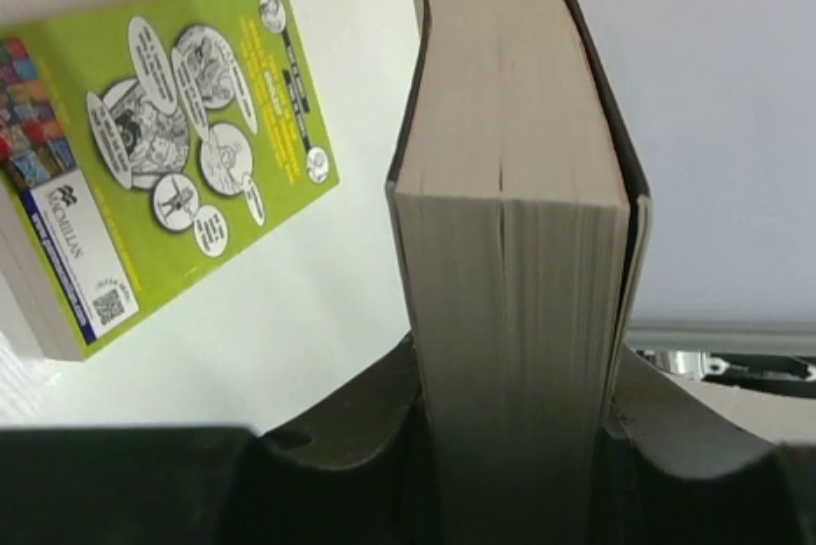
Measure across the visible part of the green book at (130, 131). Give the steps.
Actual size ≈ 12.9 cm
Endpoints: (97, 11), (176, 294)
Apparent size = sqrt((176 - 97)^2 + (294 - 11)^2) = 294 px
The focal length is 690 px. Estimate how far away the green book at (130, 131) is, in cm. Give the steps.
Distance = focal length * actual size / apparent size = 690 * 12.9 / 294 = 30.3 cm
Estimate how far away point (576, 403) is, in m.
0.079
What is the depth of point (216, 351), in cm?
36.9
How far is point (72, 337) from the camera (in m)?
0.273
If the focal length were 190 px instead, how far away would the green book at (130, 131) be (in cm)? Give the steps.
Distance = focal length * actual size / apparent size = 190 * 12.9 / 294 = 8.3 cm
